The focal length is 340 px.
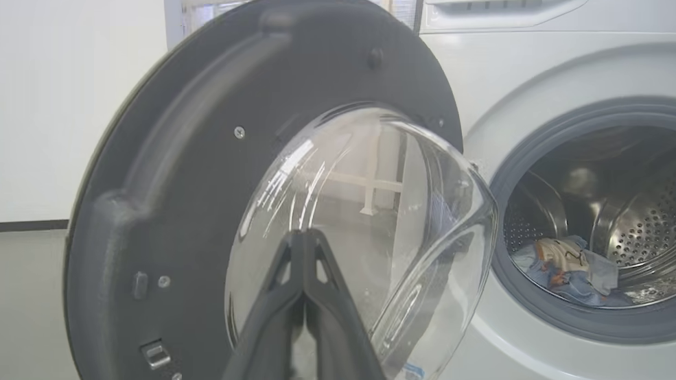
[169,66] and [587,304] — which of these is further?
[587,304]

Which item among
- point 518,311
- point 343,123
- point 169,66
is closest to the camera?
point 169,66

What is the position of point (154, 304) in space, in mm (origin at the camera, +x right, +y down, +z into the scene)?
(-104, 66, 184)

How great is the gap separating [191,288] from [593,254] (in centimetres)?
69.3

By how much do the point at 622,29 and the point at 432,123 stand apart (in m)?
0.240

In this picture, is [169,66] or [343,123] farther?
[343,123]

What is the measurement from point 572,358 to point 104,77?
5.829ft

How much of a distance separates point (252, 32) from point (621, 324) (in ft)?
1.938

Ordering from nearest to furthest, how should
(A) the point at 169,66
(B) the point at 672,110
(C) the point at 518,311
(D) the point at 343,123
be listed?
1. (A) the point at 169,66
2. (D) the point at 343,123
3. (B) the point at 672,110
4. (C) the point at 518,311

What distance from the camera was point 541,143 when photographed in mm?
455

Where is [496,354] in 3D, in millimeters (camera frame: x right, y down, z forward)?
(245, 256, 541)

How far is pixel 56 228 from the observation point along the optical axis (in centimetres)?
152.6

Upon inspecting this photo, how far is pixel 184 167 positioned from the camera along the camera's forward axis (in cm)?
18.0

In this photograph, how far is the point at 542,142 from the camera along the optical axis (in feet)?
1.488

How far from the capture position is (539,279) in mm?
601

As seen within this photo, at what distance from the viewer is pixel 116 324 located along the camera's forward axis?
17.1 cm

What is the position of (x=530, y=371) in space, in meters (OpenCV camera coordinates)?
(0.287, 0.271, 0.521)

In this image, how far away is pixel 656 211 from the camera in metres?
0.661

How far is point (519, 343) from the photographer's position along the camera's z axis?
537 mm

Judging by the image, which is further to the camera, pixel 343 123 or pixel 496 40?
pixel 496 40

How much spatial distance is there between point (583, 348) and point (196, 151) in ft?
1.935

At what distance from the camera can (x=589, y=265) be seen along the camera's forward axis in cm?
61.4

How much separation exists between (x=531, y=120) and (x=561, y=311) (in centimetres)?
28.4
